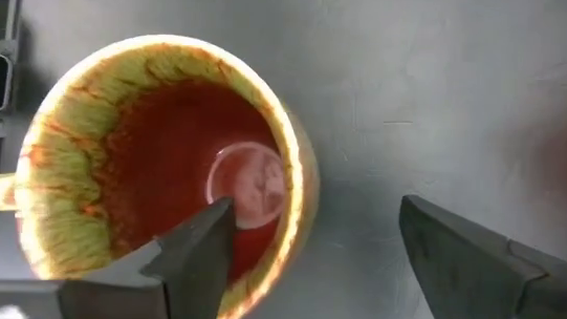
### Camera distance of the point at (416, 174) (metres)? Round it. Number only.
0.19

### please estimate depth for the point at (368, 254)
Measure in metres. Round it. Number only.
0.19

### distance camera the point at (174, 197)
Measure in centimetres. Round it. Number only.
19

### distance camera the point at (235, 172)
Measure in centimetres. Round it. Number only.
21

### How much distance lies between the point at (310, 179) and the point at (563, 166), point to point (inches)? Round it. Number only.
6

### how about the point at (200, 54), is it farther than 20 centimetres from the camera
No.

